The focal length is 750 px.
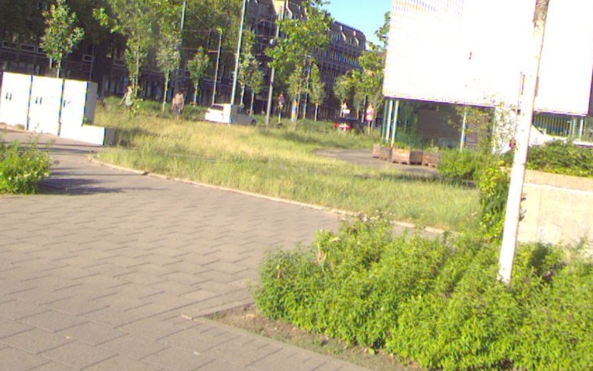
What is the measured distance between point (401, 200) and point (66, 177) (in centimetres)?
526

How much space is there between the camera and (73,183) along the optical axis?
10.0 metres

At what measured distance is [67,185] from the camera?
32.4 ft

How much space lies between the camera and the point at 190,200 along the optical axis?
9.69 meters

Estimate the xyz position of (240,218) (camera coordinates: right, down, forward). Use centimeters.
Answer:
(-64, 36, 872)

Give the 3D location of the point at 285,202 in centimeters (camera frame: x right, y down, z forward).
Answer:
(-15, 22, 1063)

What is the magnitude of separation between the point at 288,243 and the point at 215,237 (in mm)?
736

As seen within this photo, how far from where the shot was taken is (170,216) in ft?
27.5

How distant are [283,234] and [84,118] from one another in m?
12.1

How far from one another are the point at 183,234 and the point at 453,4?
28786 mm

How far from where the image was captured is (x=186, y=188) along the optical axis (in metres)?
11.0

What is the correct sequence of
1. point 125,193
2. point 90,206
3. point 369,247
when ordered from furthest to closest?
point 125,193, point 90,206, point 369,247

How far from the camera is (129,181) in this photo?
10.9 meters

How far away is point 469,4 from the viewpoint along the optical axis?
33397 millimetres

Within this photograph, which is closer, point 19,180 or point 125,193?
point 19,180

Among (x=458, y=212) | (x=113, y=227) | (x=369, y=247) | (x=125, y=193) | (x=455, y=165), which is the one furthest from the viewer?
(x=455, y=165)

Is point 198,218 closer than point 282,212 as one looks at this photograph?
Yes

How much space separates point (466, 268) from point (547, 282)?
25.2 inches

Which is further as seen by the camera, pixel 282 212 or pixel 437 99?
pixel 437 99

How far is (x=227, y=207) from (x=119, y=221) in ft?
6.54

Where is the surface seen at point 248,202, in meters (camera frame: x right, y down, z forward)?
(-0.65, 0.21, 10.32)

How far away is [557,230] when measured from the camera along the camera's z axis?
8.74 m

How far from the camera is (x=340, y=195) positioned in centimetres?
1149
